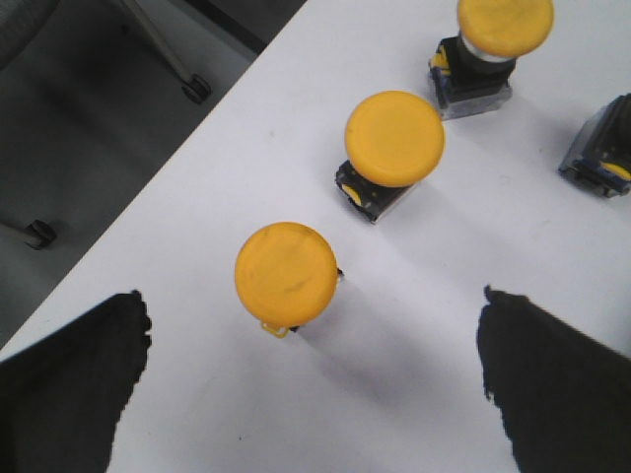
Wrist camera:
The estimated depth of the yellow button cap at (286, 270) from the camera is 6.9 in.
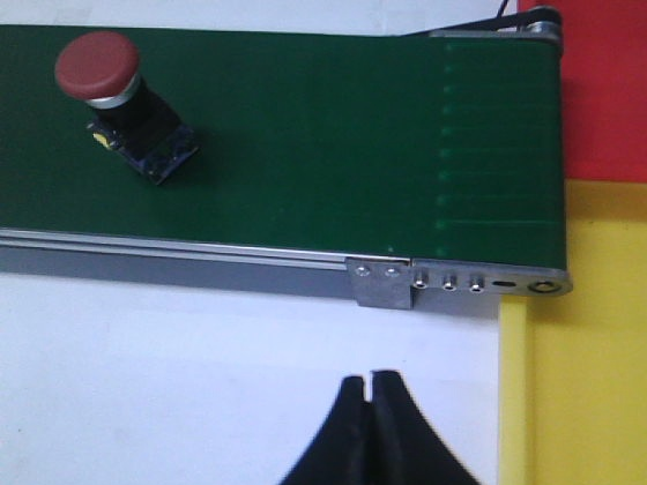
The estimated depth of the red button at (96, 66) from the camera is 10.0 in.
